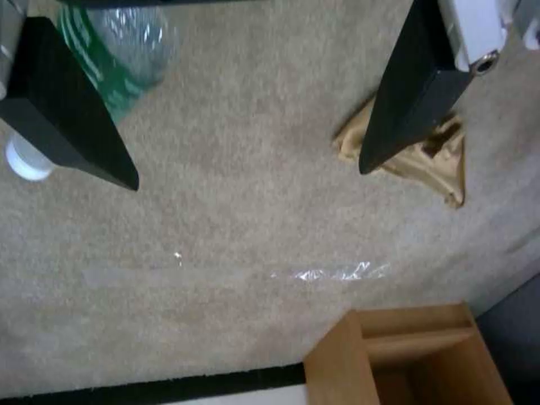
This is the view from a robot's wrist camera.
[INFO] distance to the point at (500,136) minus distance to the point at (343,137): 3 in
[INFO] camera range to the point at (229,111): 10 in
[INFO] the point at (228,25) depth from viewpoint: 9 in
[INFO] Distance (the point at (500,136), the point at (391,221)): 6 in
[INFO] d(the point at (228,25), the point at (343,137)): 6 in
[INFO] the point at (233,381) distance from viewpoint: 32 in
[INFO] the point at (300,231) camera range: 17 in
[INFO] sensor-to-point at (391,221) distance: 18 in
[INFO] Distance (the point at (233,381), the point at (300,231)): 22 in
